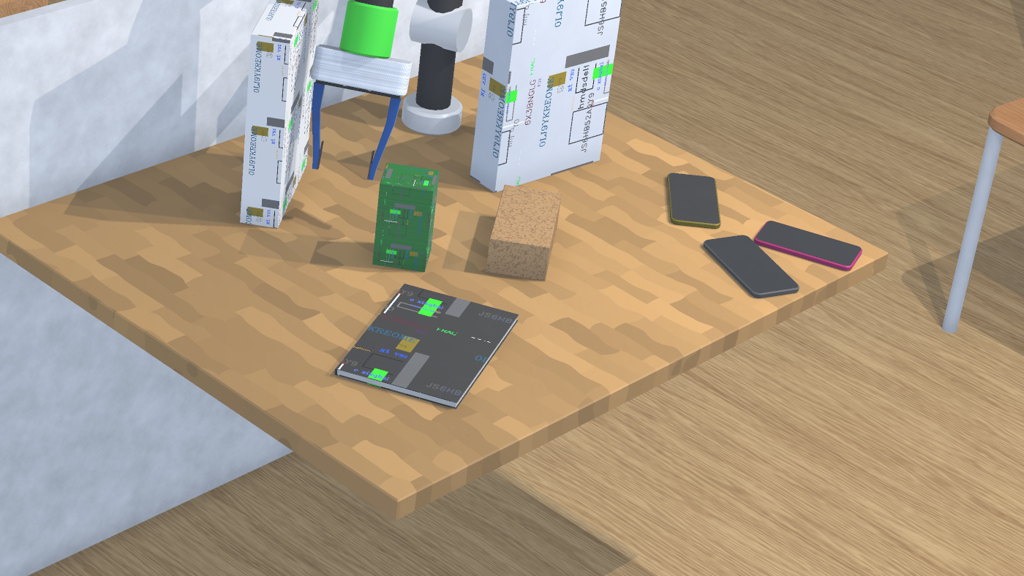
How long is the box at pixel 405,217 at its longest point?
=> 0.14 m.
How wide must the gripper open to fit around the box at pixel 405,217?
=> 0.08 m.
